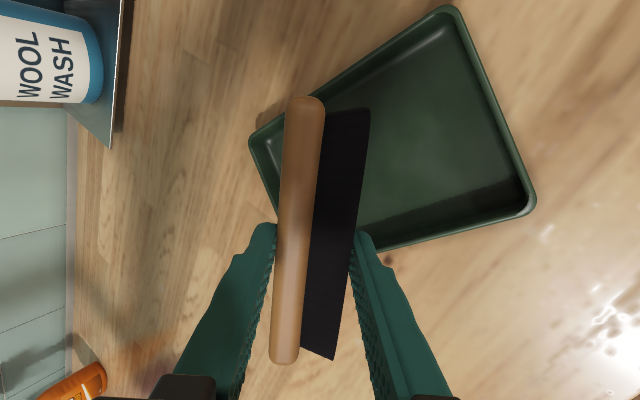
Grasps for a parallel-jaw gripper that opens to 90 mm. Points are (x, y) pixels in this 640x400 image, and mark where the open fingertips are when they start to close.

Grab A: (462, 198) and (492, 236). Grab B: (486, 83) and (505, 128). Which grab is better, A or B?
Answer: A

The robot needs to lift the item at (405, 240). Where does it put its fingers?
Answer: [[470, 117], [523, 93]]

